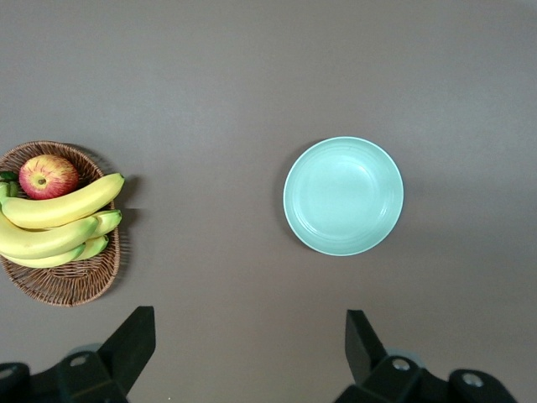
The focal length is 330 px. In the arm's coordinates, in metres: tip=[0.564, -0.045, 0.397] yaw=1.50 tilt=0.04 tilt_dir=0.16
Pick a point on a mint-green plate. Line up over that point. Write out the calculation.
Mint-green plate: pixel (344, 185)
Going straight down, the gripper lands at: (263, 210)
Error right in the picture ~ 0.139 m
Error up in the picture ~ 0.043 m
Picture right, in the arm's axes = (cos(yaw), sin(yaw)) = (cos(1.50), sin(1.50)) = (0.071, 0.997)
Picture up, in the arm's axes = (-sin(yaw), cos(yaw)) = (-0.997, 0.071)
Move = error right * picture right + error up * picture up = 0.139 * (0.071, 0.997) + 0.043 * (-0.997, 0.071) = (-0.033, 0.142) m
New position = tip + move = (0.564, -0.045) + (-0.033, 0.142) = (0.531, 0.097) m
Distance to move = sqrt((-0.033)**2 + 0.142**2) = 0.146 m
Lined up to begin with (within 0.02 m)? 0.146 >= 0.02, so no
